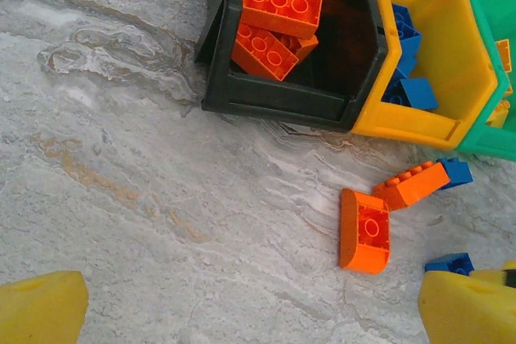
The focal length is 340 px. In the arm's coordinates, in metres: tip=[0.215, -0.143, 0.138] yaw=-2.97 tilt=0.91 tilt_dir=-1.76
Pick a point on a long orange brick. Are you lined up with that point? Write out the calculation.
Long orange brick: at (411, 184)
Where the gripper would land if lowered vertically: (165, 295)
Error right in the image: about 0.183 m
Error up in the image: about 0.084 m
Image right, in the arm's axes = (cos(yaw), sin(yaw)) = (cos(-2.97), sin(-2.97)) = (-0.985, -0.171)
Image up, in the arm's axes = (-sin(yaw), cos(yaw)) = (0.171, -0.985)
Move = error right * image right + error up * image up = 0.183 * (-0.985, -0.171) + 0.084 * (0.171, -0.985) = (-0.166, -0.114) m
New position = tip + move = (0.215, -0.143) + (-0.166, -0.114) = (0.049, -0.257) m
Length of the move = sqrt((-0.166)^2 + (-0.114)^2) = 0.201 m
Lined up (within 0.02 m)? 0.201 >= 0.02, so no
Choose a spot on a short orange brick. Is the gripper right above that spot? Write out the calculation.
Short orange brick: at (364, 231)
Where the gripper would land if lowered vertically: (165, 295)
Error right in the image: about 0.139 m
Error up in the image: about 0.045 m
Image right, in the arm's axes = (cos(yaw), sin(yaw)) = (cos(-2.97), sin(-2.97)) = (-0.985, -0.171)
Image up, in the arm's axes = (-sin(yaw), cos(yaw)) = (0.171, -0.985)
Move = error right * image right + error up * image up = 0.139 * (-0.985, -0.171) + 0.045 * (0.171, -0.985) = (-0.129, -0.068) m
New position = tip + move = (0.215, -0.143) + (-0.129, -0.068) = (0.086, -0.211) m
Length of the move = sqrt((-0.129)^2 + (-0.068)^2) = 0.146 m
Lined up (within 0.02 m)? 0.146 >= 0.02, so no
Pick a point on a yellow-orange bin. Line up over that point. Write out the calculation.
Yellow-orange bin: at (435, 54)
Where the gripper would land if lowered vertically: (165, 295)
Error right in the image: about 0.233 m
Error up in the image: about 0.221 m
Image right, in the arm's axes = (cos(yaw), sin(yaw)) = (cos(-2.97), sin(-2.97)) = (-0.985, -0.171)
Image up, in the arm's axes = (-sin(yaw), cos(yaw)) = (0.171, -0.985)
Move = error right * image right + error up * image up = 0.233 * (-0.985, -0.171) + 0.221 * (0.171, -0.985) = (-0.192, -0.258) m
New position = tip + move = (0.215, -0.143) + (-0.192, -0.258) = (0.023, -0.401) m
Length of the move = sqrt((-0.192)^2 + (-0.258)^2) = 0.322 m
Lined up before the move (within 0.02 m)? 0.322 >= 0.02, so no
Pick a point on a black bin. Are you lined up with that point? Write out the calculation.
Black bin: at (295, 100)
Where the gripper would land if lowered vertically: (165, 295)
Error right in the image: about 0.071 m
Error up in the image: about 0.129 m
Image right, in the arm's axes = (cos(yaw), sin(yaw)) = (cos(-2.97), sin(-2.97)) = (-0.985, -0.171)
Image up, in the arm's axes = (-sin(yaw), cos(yaw)) = (0.171, -0.985)
Move = error right * image right + error up * image up = 0.071 * (-0.985, -0.171) + 0.129 * (0.171, -0.985) = (-0.048, -0.139) m
New position = tip + move = (0.215, -0.143) + (-0.048, -0.139) = (0.167, -0.282) m
Length of the move = sqrt((-0.048)^2 + (-0.139)^2) = 0.147 m
Lined up (within 0.02 m)? 0.147 >= 0.02, so no
